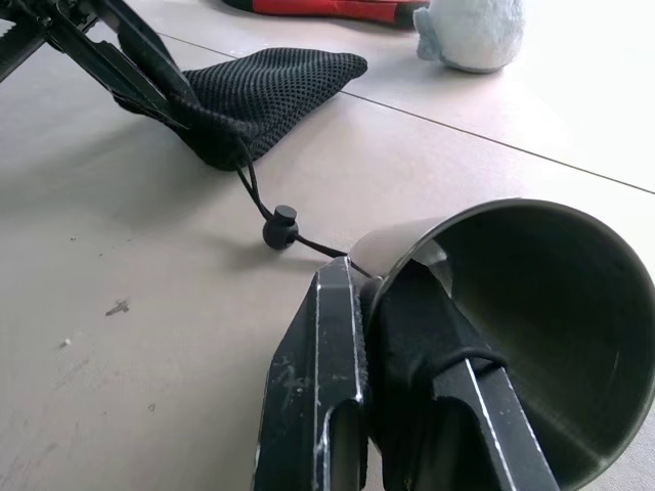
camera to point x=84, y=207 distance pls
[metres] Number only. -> 0.210
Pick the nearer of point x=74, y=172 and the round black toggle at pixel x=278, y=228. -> round black toggle at pixel x=278, y=228
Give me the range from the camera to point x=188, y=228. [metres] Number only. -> 0.196
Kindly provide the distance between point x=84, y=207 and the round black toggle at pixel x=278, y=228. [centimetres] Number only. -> 11.1
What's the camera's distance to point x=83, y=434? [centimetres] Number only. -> 13.1
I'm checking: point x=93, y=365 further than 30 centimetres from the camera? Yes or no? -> No.
